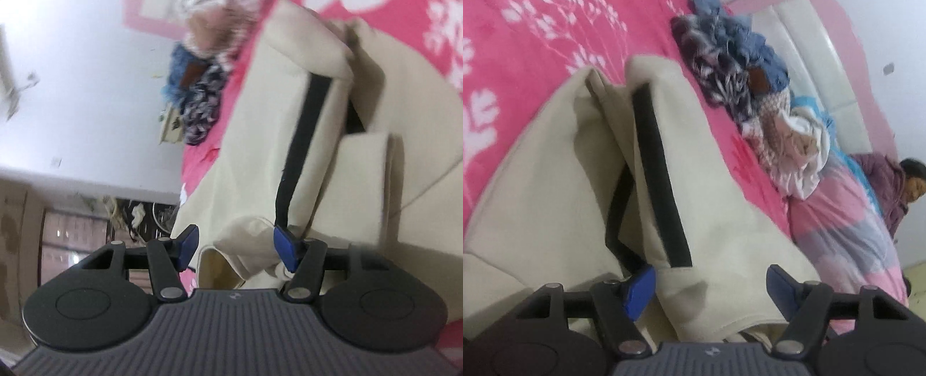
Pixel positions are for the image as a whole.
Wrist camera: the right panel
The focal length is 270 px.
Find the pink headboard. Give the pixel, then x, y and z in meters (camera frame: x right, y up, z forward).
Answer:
(816,45), at (0.585, 0.717, 1.085)

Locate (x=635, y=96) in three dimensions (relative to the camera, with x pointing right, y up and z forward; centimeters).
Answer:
(-3.6, 5.6, 15.4)

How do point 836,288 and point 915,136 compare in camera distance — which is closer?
point 836,288

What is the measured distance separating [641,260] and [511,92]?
161 mm

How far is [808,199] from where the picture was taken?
66.0cm

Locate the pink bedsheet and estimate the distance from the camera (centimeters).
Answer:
(513, 35), 15.0 centimeters

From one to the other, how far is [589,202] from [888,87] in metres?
1.578

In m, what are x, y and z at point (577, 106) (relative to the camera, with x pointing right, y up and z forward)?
(-0.091, 0.064, 0.187)

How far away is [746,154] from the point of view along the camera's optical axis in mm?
547

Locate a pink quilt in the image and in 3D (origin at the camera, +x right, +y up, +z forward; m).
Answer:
[844, 220], at (0.362, -0.074, 0.565)

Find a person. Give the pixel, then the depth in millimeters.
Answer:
[898,185], 1012 millimeters

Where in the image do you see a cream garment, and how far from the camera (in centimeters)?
[566, 185], 16.7 centimeters

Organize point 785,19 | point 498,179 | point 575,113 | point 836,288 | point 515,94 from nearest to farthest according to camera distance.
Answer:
point 498,179
point 515,94
point 575,113
point 836,288
point 785,19

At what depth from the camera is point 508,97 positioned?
0.467 ft

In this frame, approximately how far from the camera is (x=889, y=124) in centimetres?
120.1

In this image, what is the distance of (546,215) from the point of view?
145mm

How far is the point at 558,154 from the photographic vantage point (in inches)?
6.47

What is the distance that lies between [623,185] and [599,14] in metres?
0.224

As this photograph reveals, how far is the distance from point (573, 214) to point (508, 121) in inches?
3.07

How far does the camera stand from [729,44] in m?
0.470

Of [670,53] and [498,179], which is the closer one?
[498,179]

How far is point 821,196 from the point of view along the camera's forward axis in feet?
2.092
